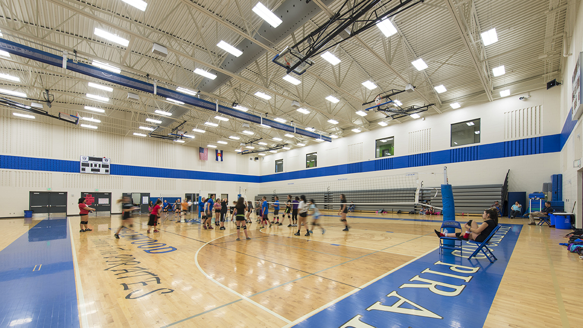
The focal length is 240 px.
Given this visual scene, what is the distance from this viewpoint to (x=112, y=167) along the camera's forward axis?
23.0 m

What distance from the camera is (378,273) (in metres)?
4.73

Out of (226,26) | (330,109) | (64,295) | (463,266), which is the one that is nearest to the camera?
(64,295)

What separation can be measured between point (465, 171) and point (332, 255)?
15.6 m

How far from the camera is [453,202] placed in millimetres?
6602

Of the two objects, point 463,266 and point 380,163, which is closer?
point 463,266

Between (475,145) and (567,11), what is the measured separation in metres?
8.98

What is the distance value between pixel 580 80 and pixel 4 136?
1295 inches

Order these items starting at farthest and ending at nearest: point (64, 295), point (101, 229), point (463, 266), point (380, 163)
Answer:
point (380, 163) → point (101, 229) → point (463, 266) → point (64, 295)

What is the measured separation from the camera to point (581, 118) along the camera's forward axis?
8219mm

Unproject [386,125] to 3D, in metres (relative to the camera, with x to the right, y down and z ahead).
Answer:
(8.49, -3.41, 21.31)

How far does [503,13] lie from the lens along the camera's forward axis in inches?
380

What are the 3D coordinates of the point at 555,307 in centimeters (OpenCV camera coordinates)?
(359, 195, 325)

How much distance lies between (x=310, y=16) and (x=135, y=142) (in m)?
23.5

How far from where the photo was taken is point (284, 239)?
870cm

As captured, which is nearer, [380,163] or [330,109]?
[330,109]

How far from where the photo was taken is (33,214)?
1934cm

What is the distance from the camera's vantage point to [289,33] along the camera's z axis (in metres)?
9.01

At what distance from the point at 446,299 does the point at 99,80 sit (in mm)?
18990

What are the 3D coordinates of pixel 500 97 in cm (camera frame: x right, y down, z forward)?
(1374, -436, 1566)

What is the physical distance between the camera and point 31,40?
10.9 meters

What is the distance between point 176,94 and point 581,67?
53.7 feet

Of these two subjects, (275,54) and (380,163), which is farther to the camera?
(380,163)
